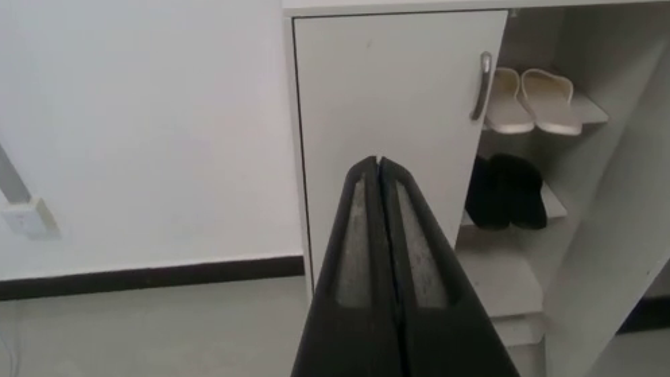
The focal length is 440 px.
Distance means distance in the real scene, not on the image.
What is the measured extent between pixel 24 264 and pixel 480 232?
3.324 feet

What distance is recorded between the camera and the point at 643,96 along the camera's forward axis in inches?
22.56

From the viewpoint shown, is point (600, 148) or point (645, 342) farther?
point (645, 342)

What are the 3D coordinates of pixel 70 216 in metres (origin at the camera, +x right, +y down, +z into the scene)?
(-0.535, 0.056, 0.893)

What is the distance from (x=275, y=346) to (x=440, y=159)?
58.9 centimetres

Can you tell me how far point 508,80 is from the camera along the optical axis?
66.6 cm

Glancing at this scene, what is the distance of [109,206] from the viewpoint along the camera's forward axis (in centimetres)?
88.9

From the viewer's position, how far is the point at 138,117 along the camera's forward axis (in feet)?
2.540

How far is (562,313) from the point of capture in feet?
2.660

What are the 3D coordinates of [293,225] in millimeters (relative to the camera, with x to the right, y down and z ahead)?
(-91, 82, 967)

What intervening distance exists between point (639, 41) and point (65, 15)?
81.5 centimetres

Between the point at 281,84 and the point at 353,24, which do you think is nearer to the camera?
the point at 353,24

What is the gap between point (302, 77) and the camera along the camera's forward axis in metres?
0.471

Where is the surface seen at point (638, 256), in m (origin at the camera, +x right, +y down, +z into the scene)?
(0.432, 0.097, 0.610)

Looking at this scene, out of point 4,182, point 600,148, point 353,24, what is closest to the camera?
point 353,24

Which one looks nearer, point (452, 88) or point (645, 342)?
point (452, 88)

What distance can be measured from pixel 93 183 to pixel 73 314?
0.352m

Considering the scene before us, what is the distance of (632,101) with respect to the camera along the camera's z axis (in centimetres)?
59.3

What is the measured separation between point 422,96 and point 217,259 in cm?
68.7

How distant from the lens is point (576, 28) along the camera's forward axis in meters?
0.710

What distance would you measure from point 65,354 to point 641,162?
112.1 centimetres

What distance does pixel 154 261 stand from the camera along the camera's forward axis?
1004 mm

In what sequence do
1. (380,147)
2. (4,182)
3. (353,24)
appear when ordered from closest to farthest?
(353,24) → (380,147) → (4,182)
